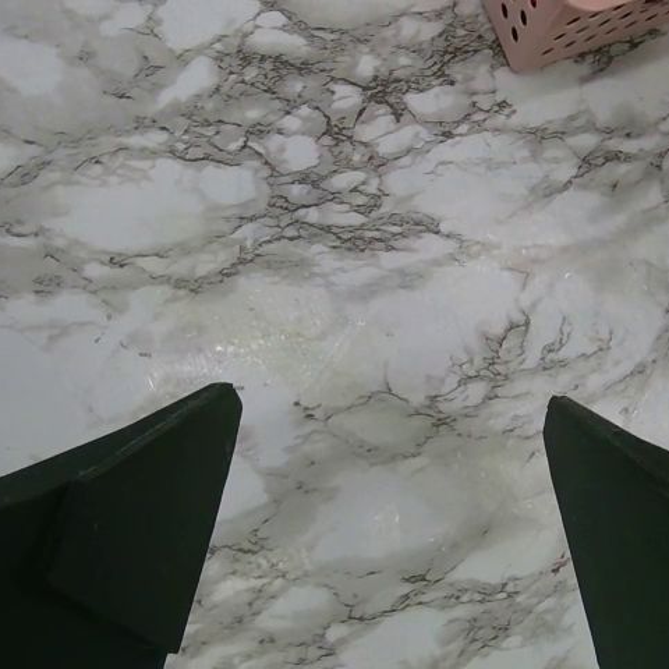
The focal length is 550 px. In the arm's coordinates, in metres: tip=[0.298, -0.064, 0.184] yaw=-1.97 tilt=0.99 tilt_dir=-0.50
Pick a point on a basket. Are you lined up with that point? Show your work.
Basket: at (541, 34)
Going straight down, the gripper lands at: (346, 403)
Offset right in the picture ≈ 0.098 m
Offset up in the picture ≈ 0.197 m
Picture right, in the arm's axes = (cos(yaw), sin(yaw)) = (cos(-1.97), sin(-1.97)) = (-0.389, -0.921)
Picture up, in the arm's axes = (-sin(yaw), cos(yaw)) = (0.921, -0.389)
Move = offset right × picture right + offset up × picture up = 0.098 × (-0.389, -0.921) + 0.197 × (0.921, -0.389) = (0.143, -0.167) m
Target = tip + move = (0.298, -0.064) + (0.143, -0.167) = (0.441, -0.231) m
Distance to move = √(0.143² + (-0.167)²) = 0.220 m
Lined up (within 0.02 m)? 0.220 ≥ 0.02, so no
